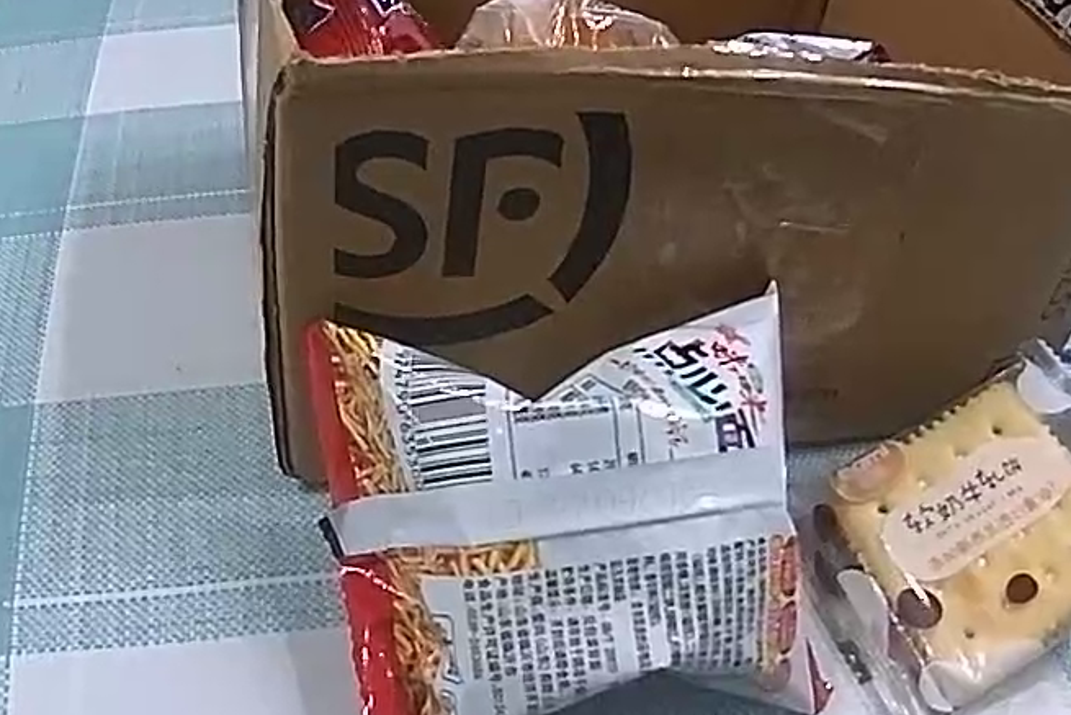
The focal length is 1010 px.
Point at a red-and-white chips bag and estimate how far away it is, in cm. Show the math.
Location: (555, 547)
Edges: (341, 566), (790, 510)
Apparent size = √((790 - 341)² + (566 - 510)²) = 452 px
Actual size ≈ 9.9 cm
Depth = focal length · actual size / apparent size = 1010 · 9.9 / 452 = 22.1 cm
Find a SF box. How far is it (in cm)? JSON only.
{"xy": [519, 215], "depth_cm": 21.5}
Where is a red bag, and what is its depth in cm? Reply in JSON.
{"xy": [355, 8], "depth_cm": 29.9}
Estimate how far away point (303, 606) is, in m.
0.25
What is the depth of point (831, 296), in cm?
24.7
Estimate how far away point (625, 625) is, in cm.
20.7
